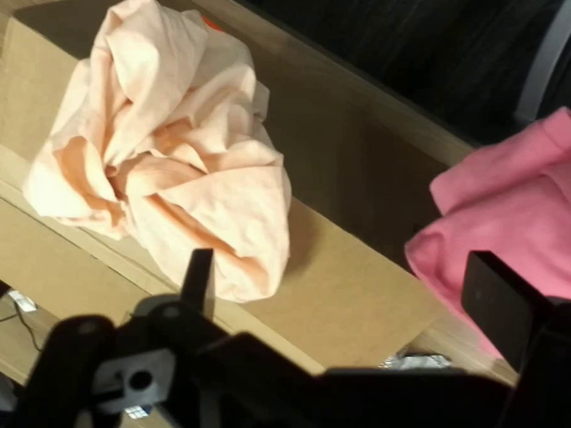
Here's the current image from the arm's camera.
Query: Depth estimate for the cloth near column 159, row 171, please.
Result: 36.3 cm
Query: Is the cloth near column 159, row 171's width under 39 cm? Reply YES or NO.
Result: YES
